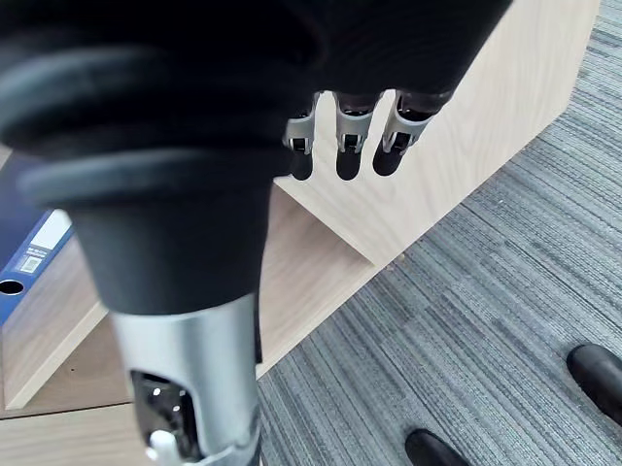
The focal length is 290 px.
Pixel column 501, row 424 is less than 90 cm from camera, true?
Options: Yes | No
Yes
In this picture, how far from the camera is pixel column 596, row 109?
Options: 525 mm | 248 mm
525 mm
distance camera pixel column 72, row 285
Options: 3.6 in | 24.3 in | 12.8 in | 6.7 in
12.8 in
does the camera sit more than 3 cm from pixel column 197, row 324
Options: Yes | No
Yes
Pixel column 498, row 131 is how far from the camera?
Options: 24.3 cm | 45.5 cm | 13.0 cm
45.5 cm
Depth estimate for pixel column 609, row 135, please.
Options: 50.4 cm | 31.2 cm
50.4 cm
